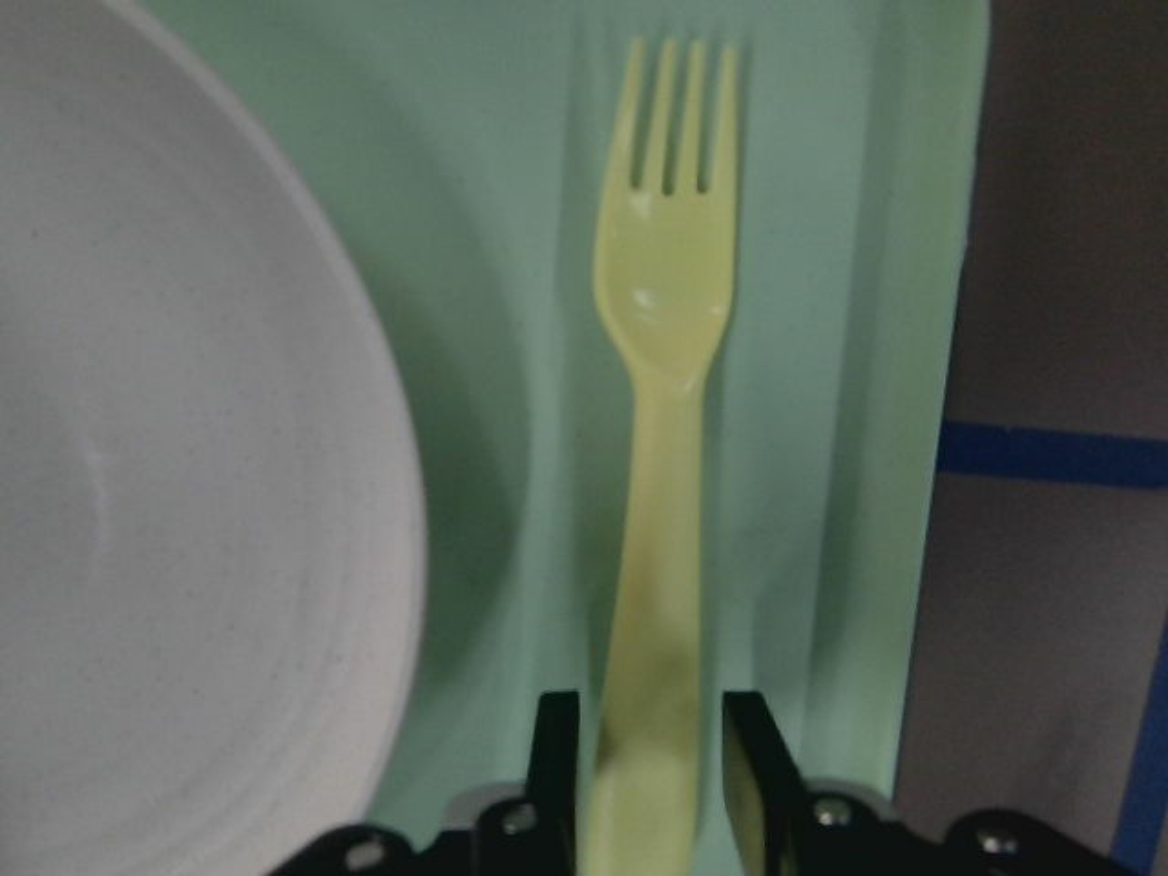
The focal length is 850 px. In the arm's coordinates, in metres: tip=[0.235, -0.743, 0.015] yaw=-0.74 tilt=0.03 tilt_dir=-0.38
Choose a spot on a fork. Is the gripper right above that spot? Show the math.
Fork: at (668, 327)
Going straight down, the gripper lands at: (650, 746)
Offset right in the image ≈ 0.004 m
Offset up in the image ≈ 0.078 m
Image right, in the arm's axes = (cos(yaw), sin(yaw)) = (cos(-0.74), sin(-0.74)) = (0.738, -0.674)
Image up, in the arm's axes = (-sin(yaw), cos(yaw)) = (0.674, 0.738)
Move = offset right × image right + offset up × image up = 0.004 × (0.738, -0.674) + 0.078 × (0.674, 0.738) = (0.056, 0.055) m
Target = tip + move = (0.235, -0.743) + (0.056, 0.055) = (0.291, -0.688) m
Length of the move = √(0.056² + 0.055²) = 0.078 m
Lined up (within 0.02 m)? 0.078 ≥ 0.02, so no
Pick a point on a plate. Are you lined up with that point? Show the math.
Plate: at (166, 491)
Going straight down, the gripper lands at: (650, 746)
Offset right in the image ≈ -0.090 m
Offset up in the image ≈ 0.050 m
Image right, in the arm's axes = (cos(yaw), sin(yaw)) = (cos(-0.74), sin(-0.74)) = (0.738, -0.674)
Image up, in the arm's axes = (-sin(yaw), cos(yaw)) = (0.674, 0.738)
Move = offset right × image right + offset up × image up = -0.090 × (0.738, -0.674) + 0.050 × (0.674, 0.738) = (-0.033, 0.098) m
Target = tip + move = (0.235, -0.743) + (-0.033, 0.098) = (0.202, -0.645) m
Length of the move = √((-0.033)² + 0.098²) = 0.103 m
Lined up (within 0.02 m)? 0.103 ≥ 0.02, so no
